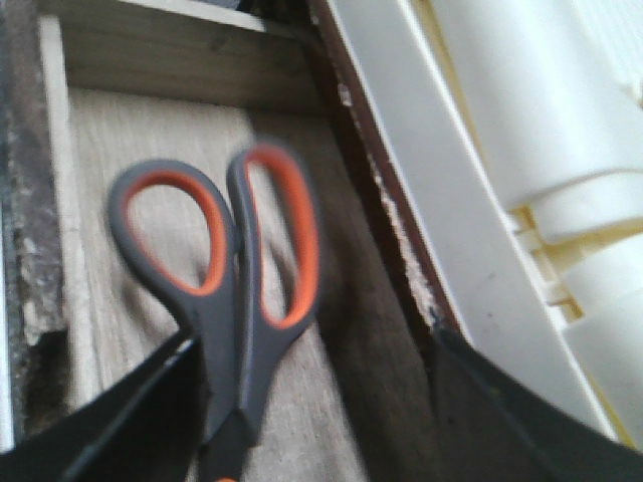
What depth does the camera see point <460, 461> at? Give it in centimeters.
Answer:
9.3
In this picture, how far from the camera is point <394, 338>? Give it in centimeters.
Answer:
23.7
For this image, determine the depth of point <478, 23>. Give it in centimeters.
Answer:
14.6
